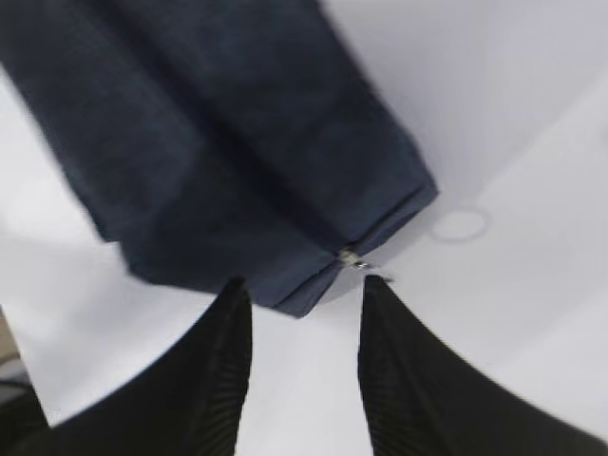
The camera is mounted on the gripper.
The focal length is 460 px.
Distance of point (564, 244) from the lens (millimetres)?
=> Around 280 millimetres.
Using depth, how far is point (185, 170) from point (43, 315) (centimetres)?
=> Around 30.4 centimetres.
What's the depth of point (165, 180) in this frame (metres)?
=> Around 0.165 metres.
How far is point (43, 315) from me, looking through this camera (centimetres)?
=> Around 39.1 centimetres.
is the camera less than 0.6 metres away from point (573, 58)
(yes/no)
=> Yes.
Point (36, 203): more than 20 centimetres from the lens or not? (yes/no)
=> Yes.
